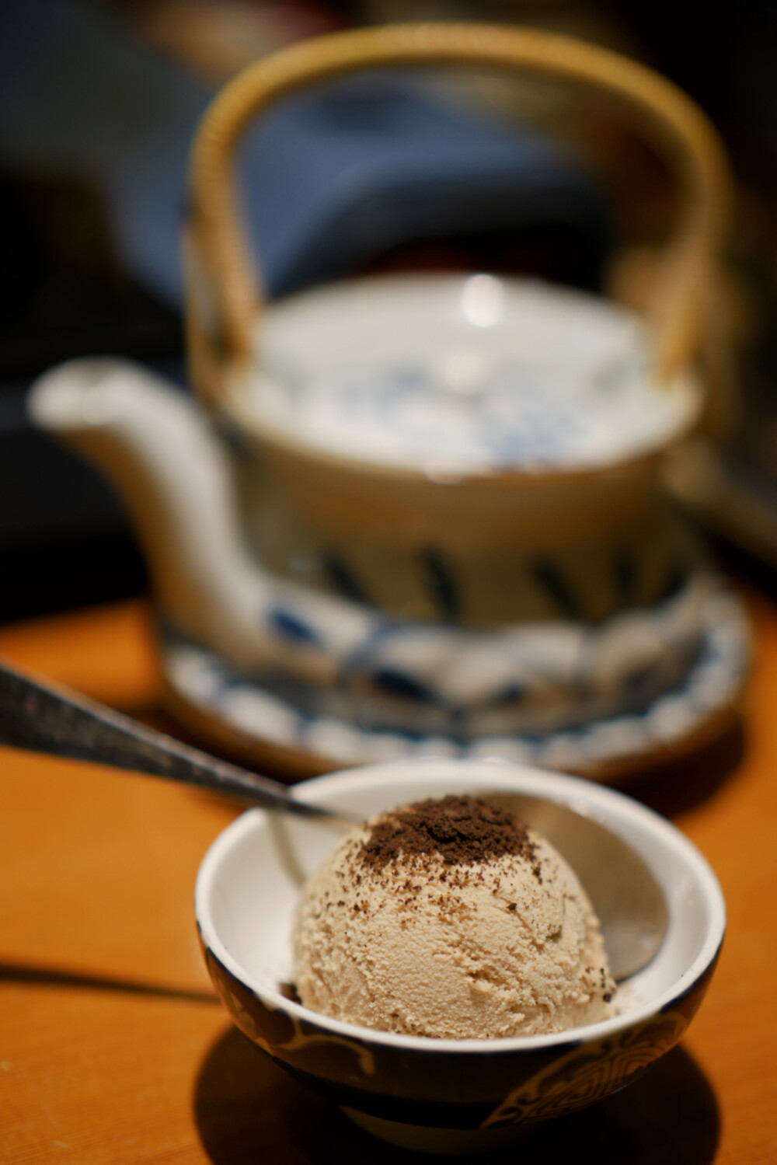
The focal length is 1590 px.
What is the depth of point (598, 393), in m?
0.41
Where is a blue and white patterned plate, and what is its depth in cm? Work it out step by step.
Position in the image: (538, 748)
Opposite edges: (184, 716), (734, 702)
Size in pixels = sqrt((734 - 184)^2 + (716 - 702)^2) = 550 px
Actual size: about 13.6 cm
Distance = focal length * actual size / size in pixels = 1590 * 13.6 / 550 = 39.3 cm
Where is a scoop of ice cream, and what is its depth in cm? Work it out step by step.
Position in the image: (450, 927)
Opposite edges: (298, 906), (604, 950)
Size in pixels = sqrt((604 - 298)^2 + (950 - 906)^2) = 309 px
Actual size: about 5.8 cm
Distance = focal length * actual size / size in pixels = 1590 * 5.8 / 309 = 29.8 cm
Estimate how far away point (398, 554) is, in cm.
39.9
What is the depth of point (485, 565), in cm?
39.8
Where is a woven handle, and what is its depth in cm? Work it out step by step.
Position in the image: (438, 42)
Opposite edges: (191, 196), (718, 144)
Size in pixels = sqrt((718 - 191)^2 + (196 - 144)^2) = 530 px
Actual size: about 13.5 cm
Distance = focal length * actual size / size in pixels = 1590 * 13.5 / 530 = 40.5 cm
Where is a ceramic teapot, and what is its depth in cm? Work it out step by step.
Position in the image: (420, 473)
Opposite edges: (328, 36), (485, 753)
Size in pixels = sqrt((485 - 328)^2 + (753 - 36)^2) = 734 px
Actual size: about 18.5 cm
Distance = focal length * actual size / size in pixels = 1590 * 18.5 / 734 = 40.1 cm
